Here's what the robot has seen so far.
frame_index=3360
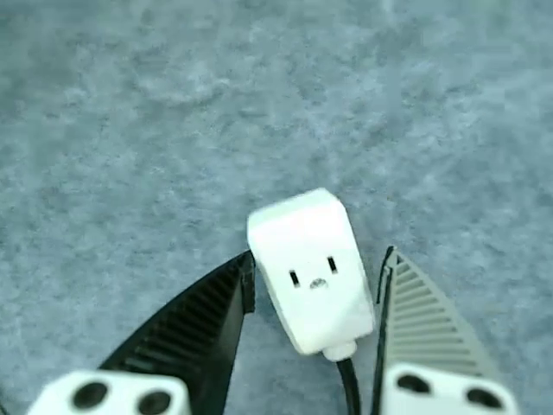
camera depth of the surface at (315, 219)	11cm
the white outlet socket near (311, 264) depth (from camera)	12cm
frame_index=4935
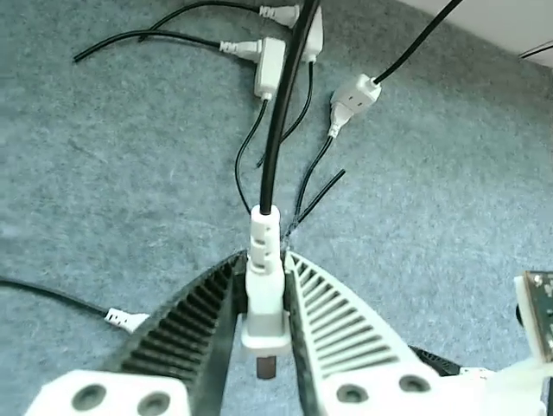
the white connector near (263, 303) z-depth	12cm
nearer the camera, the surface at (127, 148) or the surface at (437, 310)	The surface at (127, 148)
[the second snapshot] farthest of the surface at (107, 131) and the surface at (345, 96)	The surface at (345, 96)
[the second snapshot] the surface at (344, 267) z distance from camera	40cm
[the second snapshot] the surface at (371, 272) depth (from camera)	41cm
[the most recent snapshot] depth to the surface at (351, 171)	42cm
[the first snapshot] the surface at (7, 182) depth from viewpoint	13cm
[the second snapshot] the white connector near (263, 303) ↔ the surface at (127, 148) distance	24cm
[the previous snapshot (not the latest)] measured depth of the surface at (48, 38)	12cm
